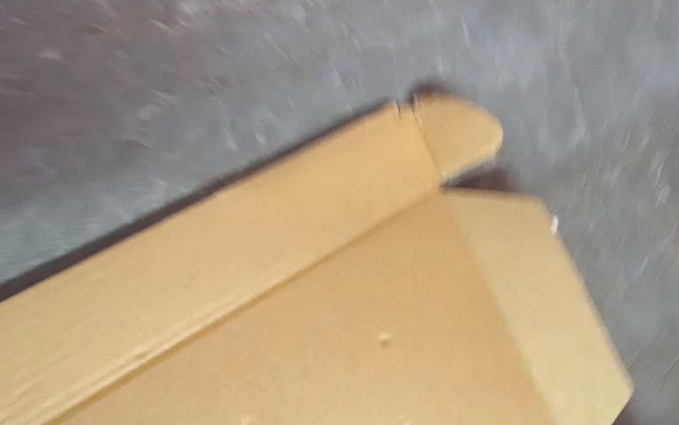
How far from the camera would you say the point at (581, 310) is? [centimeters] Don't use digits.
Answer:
twenty-six centimetres
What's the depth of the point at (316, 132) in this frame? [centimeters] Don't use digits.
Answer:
twenty-four centimetres
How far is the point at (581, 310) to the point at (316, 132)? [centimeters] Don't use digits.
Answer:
fourteen centimetres
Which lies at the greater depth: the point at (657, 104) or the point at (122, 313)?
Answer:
the point at (657, 104)
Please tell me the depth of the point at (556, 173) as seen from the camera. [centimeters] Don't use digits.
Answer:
twenty-nine centimetres
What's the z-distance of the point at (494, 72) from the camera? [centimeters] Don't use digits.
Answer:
twenty-eight centimetres
